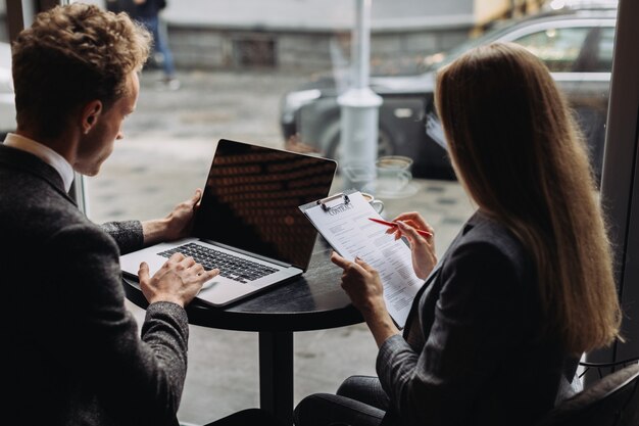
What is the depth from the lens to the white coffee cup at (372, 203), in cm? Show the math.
Edges: (362, 192), (380, 213)
Actual span across the view ≈ 7.0 cm
Apparent span = √((380 - 362)² + (213 - 192)²) = 28 px
Focal length ≈ 740 px
Depth = focal length × actual span / apparent span = 740 × 7.0 / 28 = 185.0 cm
